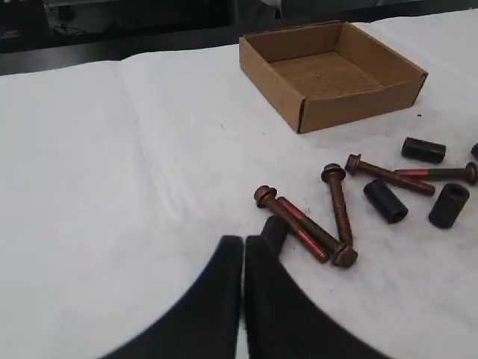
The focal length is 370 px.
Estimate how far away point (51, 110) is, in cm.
37.6
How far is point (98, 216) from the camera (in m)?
0.275
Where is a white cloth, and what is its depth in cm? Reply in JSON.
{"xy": [135, 160], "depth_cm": 32.3}
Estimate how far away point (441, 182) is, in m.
0.317
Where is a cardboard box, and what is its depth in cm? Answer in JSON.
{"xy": [326, 75], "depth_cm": 45.3}
